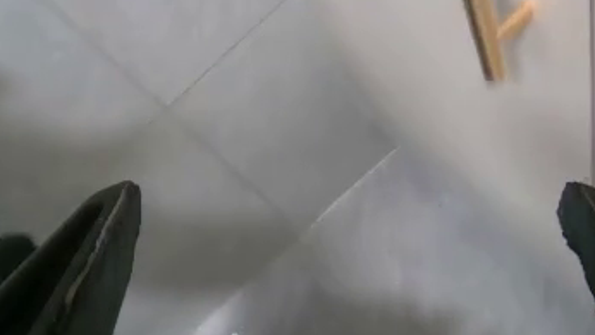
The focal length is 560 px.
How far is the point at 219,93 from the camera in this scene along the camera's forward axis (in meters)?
0.727

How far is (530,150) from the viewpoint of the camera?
43.5 centimetres

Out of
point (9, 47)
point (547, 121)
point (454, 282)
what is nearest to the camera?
point (547, 121)

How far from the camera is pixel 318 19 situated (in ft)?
2.330

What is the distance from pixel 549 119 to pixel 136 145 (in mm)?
504

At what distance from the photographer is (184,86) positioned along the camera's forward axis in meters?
0.696

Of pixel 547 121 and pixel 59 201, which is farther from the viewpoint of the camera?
pixel 59 201

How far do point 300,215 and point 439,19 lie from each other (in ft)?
1.971

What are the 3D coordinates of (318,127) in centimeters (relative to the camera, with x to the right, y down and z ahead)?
(3.2, -5.8, 85.2)

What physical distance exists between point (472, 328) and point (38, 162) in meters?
0.611

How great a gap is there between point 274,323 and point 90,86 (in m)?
0.502

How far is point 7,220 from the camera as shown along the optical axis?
69.2 centimetres

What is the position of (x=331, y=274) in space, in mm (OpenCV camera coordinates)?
(56, 179, 934)

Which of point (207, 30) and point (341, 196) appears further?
point (341, 196)

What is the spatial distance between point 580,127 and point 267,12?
0.437 metres

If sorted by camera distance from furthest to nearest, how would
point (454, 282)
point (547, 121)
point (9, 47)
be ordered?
point (454, 282), point (9, 47), point (547, 121)

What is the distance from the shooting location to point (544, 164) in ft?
1.421

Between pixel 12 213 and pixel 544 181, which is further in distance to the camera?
pixel 12 213

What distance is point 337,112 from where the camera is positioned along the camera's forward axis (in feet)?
2.792

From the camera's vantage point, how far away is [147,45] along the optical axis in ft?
2.096

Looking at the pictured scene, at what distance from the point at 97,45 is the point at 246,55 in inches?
7.12

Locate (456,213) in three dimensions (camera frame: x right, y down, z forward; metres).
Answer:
(0.250, 0.074, 0.876)

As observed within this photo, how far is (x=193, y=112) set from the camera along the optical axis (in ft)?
2.379
